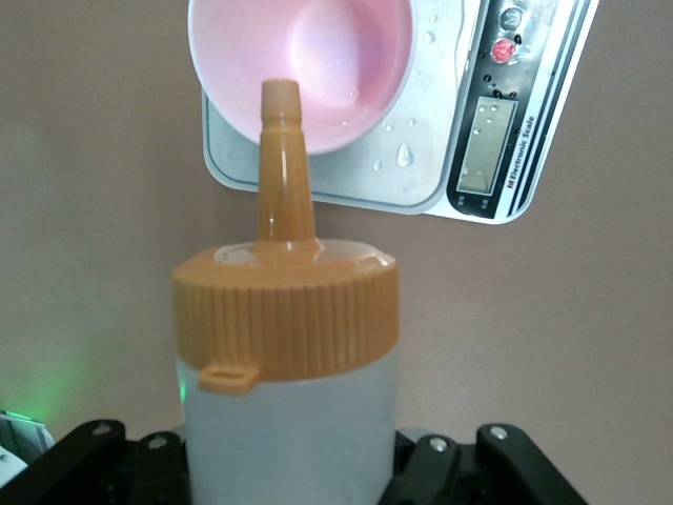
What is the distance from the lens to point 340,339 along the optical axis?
0.08 m

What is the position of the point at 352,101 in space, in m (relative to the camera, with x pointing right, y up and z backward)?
(0.007, 0.080, -0.211)

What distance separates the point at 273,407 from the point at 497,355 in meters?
0.28

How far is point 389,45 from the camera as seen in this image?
0.609ft

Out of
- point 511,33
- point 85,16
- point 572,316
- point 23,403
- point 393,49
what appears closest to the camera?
point 393,49

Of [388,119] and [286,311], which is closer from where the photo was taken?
[286,311]

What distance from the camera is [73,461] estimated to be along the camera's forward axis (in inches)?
3.63

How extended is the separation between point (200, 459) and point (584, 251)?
0.889ft

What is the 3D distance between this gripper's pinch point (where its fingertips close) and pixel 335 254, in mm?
121

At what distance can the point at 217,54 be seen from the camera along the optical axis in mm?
145

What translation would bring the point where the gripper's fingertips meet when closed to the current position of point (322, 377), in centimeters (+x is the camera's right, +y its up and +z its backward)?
(0.8, 3.7, 8.9)

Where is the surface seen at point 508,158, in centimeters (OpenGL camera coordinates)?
(9.8, 5.5, -23.3)

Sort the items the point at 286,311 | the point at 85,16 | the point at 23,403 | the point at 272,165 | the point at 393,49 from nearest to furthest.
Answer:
1. the point at 286,311
2. the point at 272,165
3. the point at 393,49
4. the point at 85,16
5. the point at 23,403

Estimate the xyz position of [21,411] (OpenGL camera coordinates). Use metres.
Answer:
(-0.352, -0.175, -0.448)

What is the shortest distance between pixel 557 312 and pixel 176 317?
286 millimetres

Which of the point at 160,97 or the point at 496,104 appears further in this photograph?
the point at 160,97

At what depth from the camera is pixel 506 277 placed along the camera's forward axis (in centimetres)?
28.7

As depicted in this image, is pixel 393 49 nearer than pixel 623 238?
Yes

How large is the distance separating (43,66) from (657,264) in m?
0.43

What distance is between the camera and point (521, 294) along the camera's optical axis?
0.29 metres

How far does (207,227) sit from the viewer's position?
0.31 m

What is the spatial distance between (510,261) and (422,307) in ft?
0.23

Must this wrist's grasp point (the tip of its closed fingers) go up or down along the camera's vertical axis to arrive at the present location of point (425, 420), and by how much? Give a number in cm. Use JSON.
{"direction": "down", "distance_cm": 8.6}

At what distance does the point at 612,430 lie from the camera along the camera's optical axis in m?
0.33

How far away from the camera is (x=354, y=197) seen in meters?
0.24

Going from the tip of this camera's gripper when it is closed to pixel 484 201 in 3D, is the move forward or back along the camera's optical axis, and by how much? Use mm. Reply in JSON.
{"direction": "forward", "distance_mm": 83}

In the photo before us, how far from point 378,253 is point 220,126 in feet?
0.43
